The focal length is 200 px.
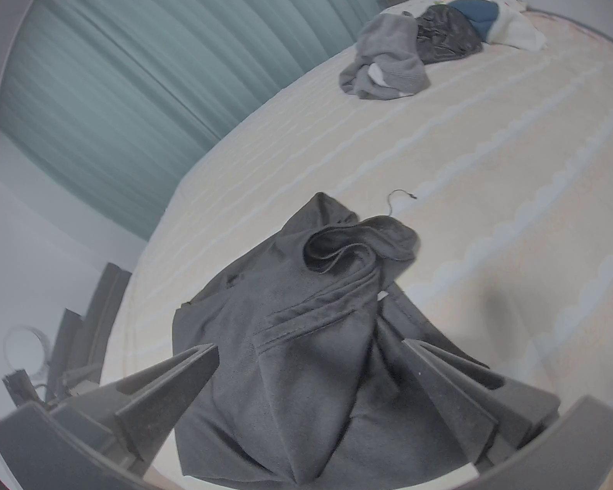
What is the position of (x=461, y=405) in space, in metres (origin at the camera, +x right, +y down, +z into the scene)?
(0.049, 0.050, 0.042)

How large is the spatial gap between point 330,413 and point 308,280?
10.1 cm

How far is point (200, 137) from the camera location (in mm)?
1283

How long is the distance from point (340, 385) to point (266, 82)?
5.070 feet

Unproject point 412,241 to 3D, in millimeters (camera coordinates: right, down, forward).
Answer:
(83, -2, 146)

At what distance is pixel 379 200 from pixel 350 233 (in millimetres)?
58

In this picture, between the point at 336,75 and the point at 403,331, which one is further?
the point at 336,75

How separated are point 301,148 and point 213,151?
91.0 cm

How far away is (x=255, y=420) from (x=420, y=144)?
0.306m

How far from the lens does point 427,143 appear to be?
0.615ft

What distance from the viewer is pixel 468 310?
104 millimetres

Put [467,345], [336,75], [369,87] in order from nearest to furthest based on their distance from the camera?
[467,345], [369,87], [336,75]

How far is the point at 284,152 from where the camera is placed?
0.376m

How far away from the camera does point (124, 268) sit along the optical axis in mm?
1663

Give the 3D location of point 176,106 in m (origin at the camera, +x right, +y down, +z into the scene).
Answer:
(-0.911, -0.970, 1.076)

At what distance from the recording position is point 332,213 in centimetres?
20.5

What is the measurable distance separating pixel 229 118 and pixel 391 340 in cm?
158.8

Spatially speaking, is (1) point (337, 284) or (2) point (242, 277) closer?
(1) point (337, 284)

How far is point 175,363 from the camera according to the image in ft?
0.209

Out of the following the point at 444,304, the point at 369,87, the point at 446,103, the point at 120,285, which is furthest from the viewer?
the point at 120,285

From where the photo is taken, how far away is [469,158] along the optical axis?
150mm

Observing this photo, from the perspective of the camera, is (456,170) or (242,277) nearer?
(456,170)

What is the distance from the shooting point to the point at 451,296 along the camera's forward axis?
0.376 ft
